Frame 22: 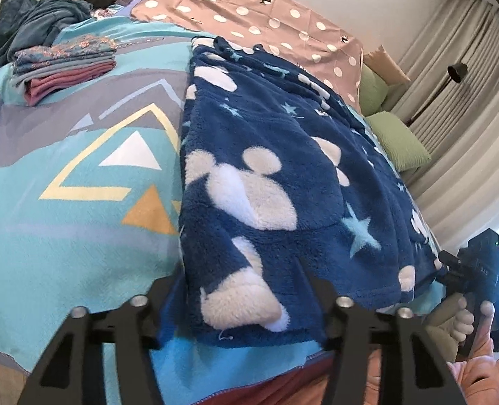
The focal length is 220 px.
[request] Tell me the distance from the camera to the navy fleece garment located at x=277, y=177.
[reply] 0.16 meters
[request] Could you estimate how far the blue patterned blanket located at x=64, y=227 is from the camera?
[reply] 0.10 meters
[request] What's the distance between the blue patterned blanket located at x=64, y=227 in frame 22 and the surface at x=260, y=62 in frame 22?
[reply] 0.37 meters
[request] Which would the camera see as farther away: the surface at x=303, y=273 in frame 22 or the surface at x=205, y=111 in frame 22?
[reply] The surface at x=205, y=111 in frame 22
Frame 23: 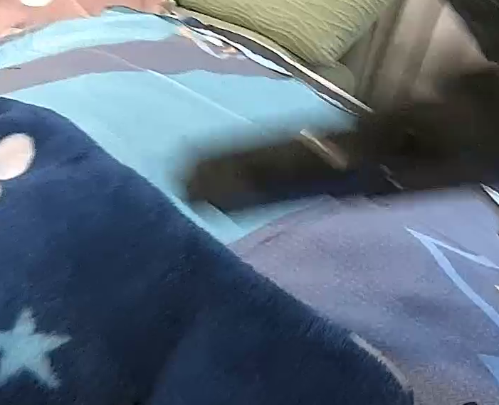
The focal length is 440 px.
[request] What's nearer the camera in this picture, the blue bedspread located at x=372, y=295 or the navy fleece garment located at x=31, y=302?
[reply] The navy fleece garment
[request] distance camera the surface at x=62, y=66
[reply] 0.39 meters
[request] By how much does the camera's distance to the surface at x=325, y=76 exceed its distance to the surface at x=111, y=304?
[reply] 0.84 meters
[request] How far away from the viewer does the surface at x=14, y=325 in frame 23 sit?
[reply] 0.12 meters
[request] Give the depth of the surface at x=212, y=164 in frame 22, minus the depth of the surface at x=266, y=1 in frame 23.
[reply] -0.86 meters
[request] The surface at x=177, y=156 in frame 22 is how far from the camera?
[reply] 0.16 meters
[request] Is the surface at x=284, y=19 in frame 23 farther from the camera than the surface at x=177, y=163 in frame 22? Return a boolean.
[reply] True
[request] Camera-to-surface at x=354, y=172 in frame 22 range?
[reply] 0.23 meters
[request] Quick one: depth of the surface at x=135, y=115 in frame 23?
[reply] 0.31 meters
